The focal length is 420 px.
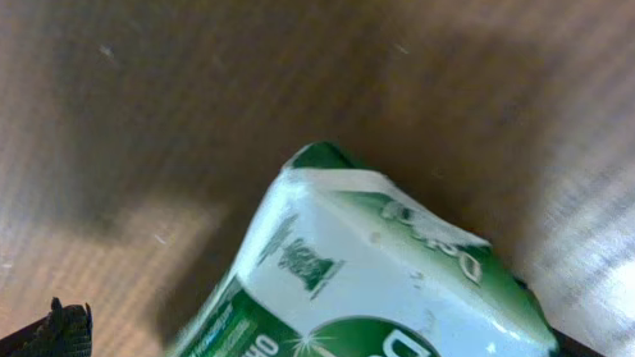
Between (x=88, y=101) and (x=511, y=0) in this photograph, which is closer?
(x=511, y=0)

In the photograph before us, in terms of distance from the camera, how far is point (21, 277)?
12.9 centimetres

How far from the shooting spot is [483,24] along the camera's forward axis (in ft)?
0.265

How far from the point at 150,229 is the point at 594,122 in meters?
0.106

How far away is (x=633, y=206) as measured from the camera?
0.276 feet

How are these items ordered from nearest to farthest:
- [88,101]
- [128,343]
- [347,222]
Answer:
[347,222], [88,101], [128,343]

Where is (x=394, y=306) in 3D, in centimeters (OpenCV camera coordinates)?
(1.3, 2.2, 7.2)

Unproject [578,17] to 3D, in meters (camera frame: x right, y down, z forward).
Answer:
(0.046, -0.029, 0.077)

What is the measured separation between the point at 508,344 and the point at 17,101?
0.429 feet

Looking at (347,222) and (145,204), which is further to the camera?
(145,204)

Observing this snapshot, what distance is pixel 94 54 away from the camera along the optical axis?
0.100 metres

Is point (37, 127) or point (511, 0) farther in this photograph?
point (37, 127)

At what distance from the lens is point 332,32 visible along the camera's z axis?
8.7 cm

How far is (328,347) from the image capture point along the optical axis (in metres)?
0.076

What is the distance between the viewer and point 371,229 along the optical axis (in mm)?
71

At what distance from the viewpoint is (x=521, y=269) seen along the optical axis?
0.303ft

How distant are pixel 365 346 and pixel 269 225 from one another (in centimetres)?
2.8

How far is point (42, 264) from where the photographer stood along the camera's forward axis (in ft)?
0.409

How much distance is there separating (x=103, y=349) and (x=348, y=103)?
11.2cm

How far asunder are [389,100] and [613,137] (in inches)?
1.67

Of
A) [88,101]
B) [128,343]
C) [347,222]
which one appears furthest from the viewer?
[128,343]

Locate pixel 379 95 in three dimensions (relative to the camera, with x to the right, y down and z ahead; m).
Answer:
(0.013, -0.017, 0.088)

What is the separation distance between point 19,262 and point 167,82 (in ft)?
0.273
